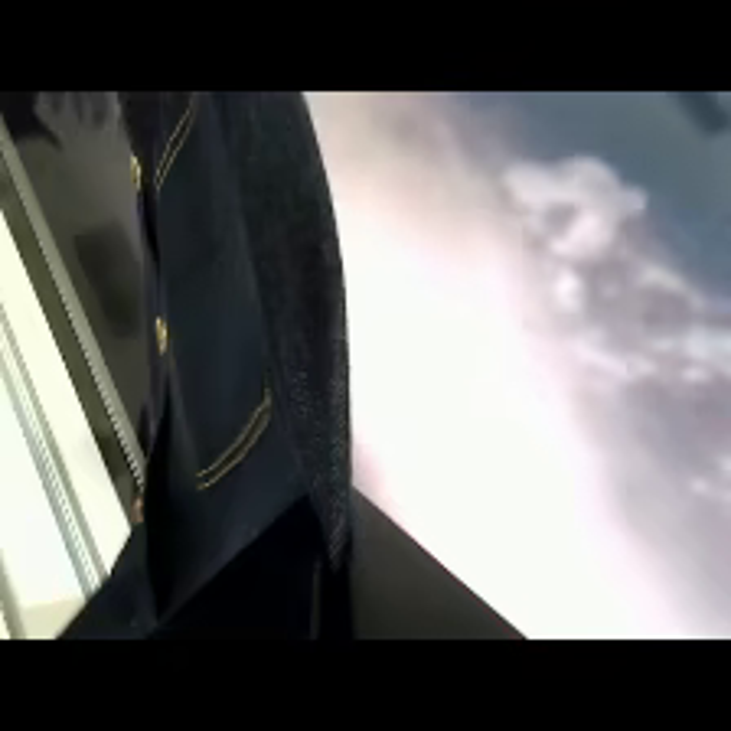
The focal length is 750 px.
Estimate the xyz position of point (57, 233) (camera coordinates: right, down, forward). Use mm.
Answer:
(-237, -158, 683)

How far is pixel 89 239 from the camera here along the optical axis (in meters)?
0.67

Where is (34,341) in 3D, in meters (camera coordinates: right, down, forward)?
(-0.242, -0.056, 0.640)

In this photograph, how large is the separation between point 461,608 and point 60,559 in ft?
1.60

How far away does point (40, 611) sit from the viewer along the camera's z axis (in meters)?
0.55

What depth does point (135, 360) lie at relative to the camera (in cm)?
64.4

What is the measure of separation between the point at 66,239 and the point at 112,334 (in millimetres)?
106

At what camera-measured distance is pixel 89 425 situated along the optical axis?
620 millimetres

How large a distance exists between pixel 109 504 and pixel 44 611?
0.308 feet

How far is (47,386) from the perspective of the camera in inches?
24.69

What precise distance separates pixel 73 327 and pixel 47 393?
0.208 feet

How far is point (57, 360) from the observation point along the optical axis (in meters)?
0.64

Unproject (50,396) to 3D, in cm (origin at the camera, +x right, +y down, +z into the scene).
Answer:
(-22.3, -0.8, 62.4)

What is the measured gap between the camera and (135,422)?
24.59 inches

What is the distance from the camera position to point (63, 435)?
61.3 centimetres

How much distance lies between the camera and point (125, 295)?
2.152ft

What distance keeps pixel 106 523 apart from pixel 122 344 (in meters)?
0.16

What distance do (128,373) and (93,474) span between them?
9.3 centimetres
